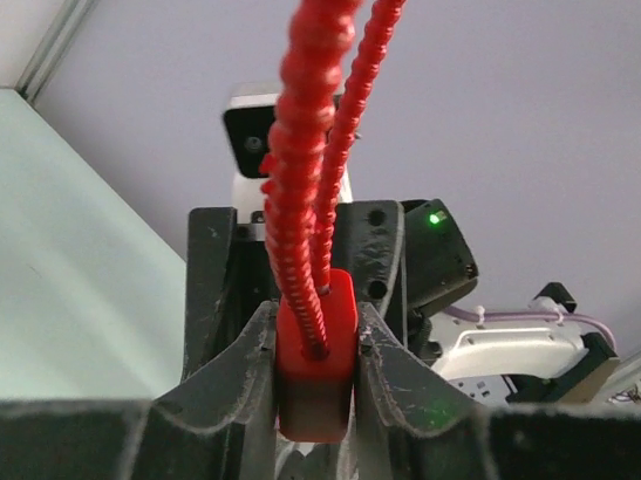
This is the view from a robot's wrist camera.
**need distance the point at [635, 255] to the point at [176, 80]
Answer in cm.**
76.5 centimeters

**need distance the point at [152, 456] to the point at [638, 357]
Answer in cm.**
87.6 centimeters

**need distance the point at [55, 345] to the point at [97, 341]
Answer in cm.**
5.5 centimeters

**Determine whether the point at [152, 456] is positioned at a distance of less than 8 centimeters from the camera.**
Yes

